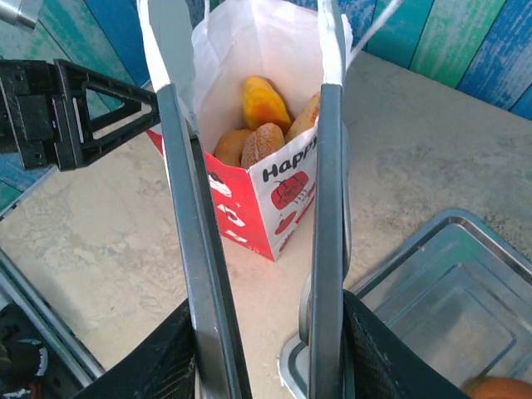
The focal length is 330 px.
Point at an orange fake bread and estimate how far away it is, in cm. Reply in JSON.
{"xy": [267, 140], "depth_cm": 40.3}
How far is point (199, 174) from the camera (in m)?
0.107
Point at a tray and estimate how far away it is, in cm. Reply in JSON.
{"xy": [451, 291], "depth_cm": 43.7}
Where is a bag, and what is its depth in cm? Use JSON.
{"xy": [268, 39], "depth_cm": 39.0}
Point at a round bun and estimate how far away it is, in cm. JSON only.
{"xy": [228, 151], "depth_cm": 42.9}
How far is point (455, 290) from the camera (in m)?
0.437
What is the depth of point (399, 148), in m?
0.541
